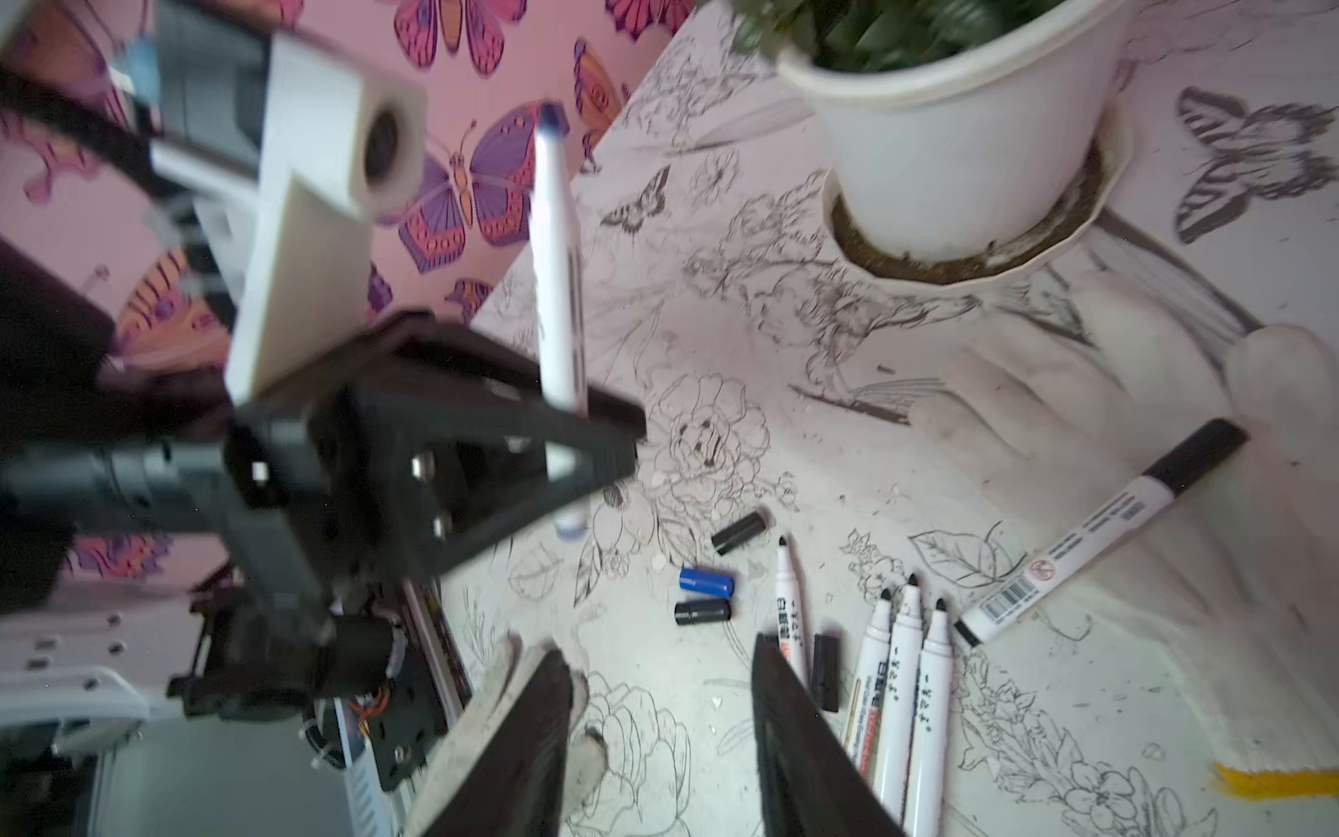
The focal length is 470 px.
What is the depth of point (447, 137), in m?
0.540
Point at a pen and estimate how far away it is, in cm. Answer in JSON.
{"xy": [555, 236], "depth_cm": 12.3}
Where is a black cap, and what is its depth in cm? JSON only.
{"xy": [1174, 469], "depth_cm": 20.1}
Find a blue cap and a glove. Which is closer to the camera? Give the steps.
Blue cap: at (699, 582), depth ≈ 30.1 cm
Glove: at (1053, 420), depth ≈ 24.0 cm
Compare the depths: 24.0 < 30.1
Closer: glove
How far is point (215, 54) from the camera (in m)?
0.102
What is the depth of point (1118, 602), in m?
0.205
